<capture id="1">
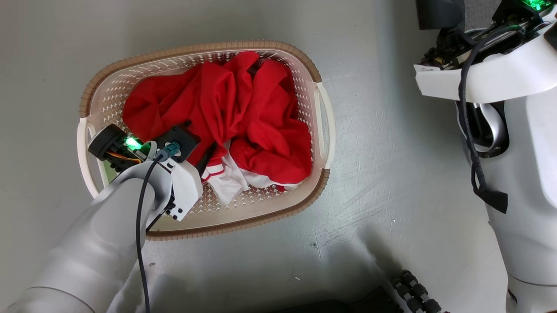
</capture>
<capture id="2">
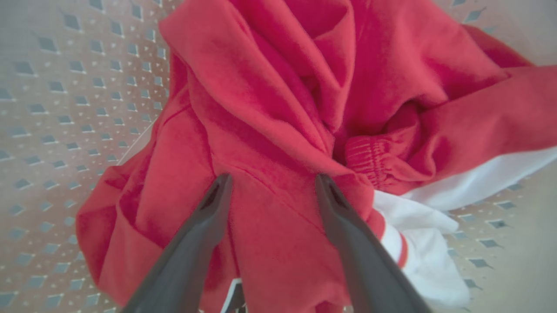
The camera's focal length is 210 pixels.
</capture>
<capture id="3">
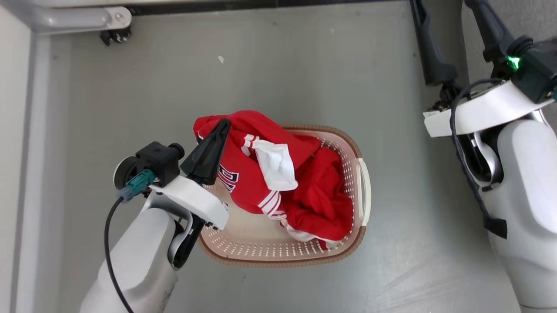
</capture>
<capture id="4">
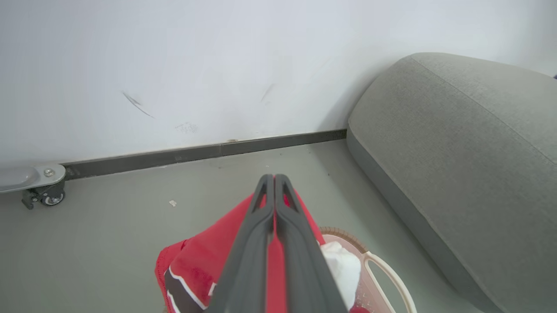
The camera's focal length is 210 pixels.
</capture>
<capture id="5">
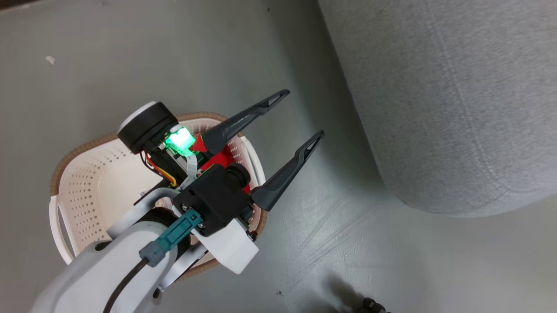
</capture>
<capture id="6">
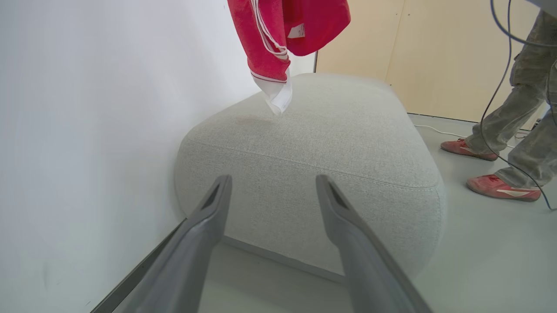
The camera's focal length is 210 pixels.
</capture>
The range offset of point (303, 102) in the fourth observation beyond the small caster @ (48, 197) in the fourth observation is nineteen centimetres.
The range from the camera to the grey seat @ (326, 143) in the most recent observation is forty centimetres.
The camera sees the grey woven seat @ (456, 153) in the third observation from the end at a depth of thirty-eight centimetres.
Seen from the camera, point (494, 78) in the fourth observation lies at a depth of forty centimetres.
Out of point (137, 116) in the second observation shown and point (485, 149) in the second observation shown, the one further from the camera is point (137, 116) in the second observation shown.
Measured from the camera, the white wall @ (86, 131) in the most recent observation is thirty-four centimetres away.
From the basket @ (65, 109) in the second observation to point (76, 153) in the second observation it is four centimetres.
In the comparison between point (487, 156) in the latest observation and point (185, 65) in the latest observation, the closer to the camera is point (185, 65) in the latest observation.
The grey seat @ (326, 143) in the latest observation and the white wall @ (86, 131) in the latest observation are forty-one centimetres apart.
